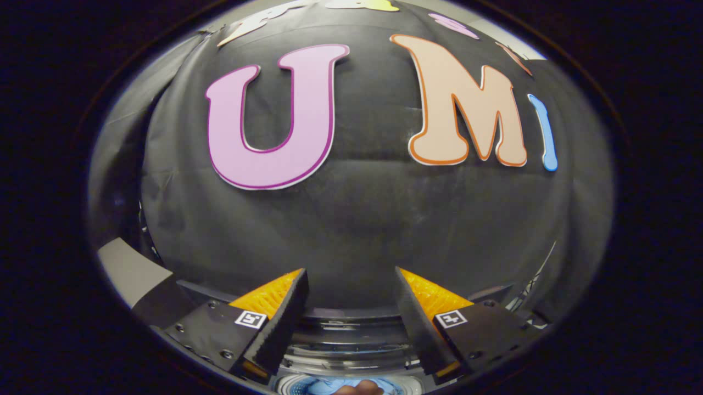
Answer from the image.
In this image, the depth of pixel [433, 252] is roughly 12.4 inches.
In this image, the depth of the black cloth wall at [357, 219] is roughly 11.6 inches.
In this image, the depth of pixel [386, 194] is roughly 11.0 inches.
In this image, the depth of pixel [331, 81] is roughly 8.5 inches.
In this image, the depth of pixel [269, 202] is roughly 11.3 inches.
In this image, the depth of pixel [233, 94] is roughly 8.6 inches.
